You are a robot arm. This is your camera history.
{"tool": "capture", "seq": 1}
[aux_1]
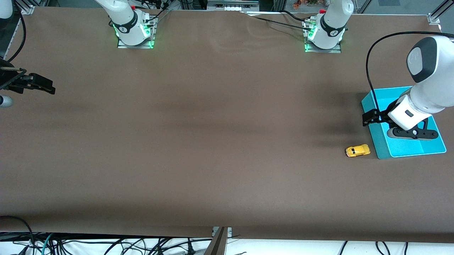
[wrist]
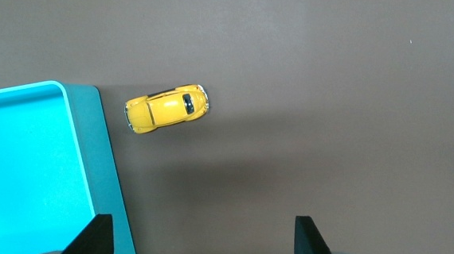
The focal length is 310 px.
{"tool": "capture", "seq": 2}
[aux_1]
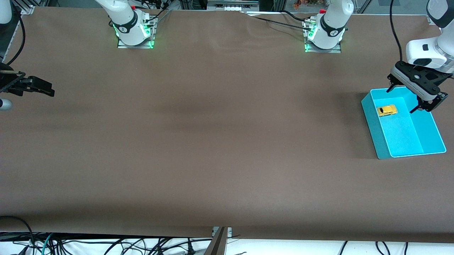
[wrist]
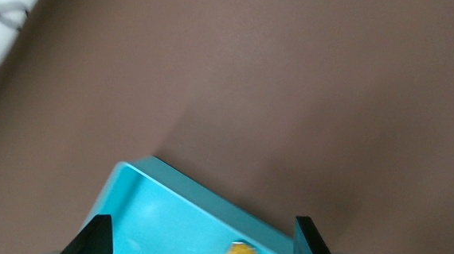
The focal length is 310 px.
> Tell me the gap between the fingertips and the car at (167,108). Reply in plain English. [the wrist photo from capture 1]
The gap between the jaw tips and the car at (167,108) is about 9.6 in.
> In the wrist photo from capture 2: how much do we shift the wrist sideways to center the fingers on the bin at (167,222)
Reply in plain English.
To line the gripper up with the bin at (167,222), it needs to move 3.7 in left.
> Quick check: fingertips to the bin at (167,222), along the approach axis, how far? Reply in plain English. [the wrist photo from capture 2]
For the fingertips to be even with the bin at (167,222), the arm must advance 14.5 in.
